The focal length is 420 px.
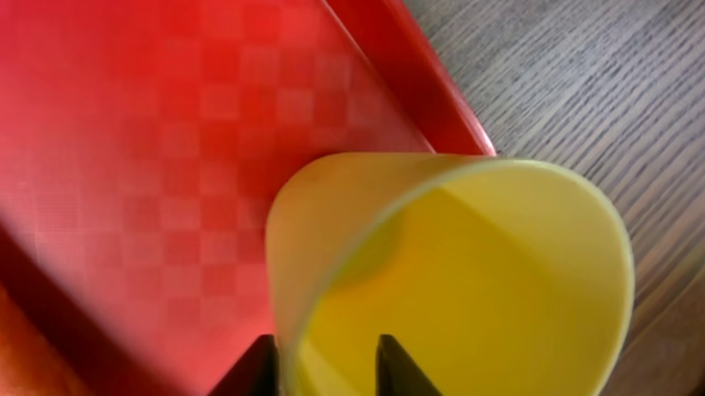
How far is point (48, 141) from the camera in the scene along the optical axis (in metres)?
0.12

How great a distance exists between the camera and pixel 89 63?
118 mm

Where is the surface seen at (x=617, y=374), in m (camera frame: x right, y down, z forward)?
(0.149, 0.100, 0.238)

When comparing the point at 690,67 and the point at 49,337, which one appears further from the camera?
the point at 690,67

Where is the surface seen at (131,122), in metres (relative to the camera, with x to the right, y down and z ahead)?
(-0.069, -0.023, 0.126)

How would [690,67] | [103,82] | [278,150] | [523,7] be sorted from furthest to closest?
[690,67] > [523,7] > [278,150] > [103,82]

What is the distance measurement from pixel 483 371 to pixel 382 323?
0.04 m

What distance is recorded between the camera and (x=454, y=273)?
134 millimetres

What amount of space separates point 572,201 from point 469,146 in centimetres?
7.0

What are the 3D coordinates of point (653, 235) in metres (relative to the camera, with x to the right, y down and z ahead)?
(0.153, 0.019, 0.218)

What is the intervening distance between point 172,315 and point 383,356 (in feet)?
0.31

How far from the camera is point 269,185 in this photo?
145mm

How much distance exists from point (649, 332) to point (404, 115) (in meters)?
0.20

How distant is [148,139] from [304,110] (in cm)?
5.2

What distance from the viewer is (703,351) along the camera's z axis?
257mm

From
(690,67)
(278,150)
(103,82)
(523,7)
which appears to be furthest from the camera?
(690,67)

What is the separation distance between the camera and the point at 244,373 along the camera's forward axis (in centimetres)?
7.1

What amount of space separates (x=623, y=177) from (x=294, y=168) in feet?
0.52

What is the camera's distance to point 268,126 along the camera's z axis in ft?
0.46

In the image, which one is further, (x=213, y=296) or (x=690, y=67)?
(x=690, y=67)

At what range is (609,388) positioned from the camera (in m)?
0.24

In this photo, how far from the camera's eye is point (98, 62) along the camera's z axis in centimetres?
11.9

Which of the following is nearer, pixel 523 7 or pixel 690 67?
pixel 523 7
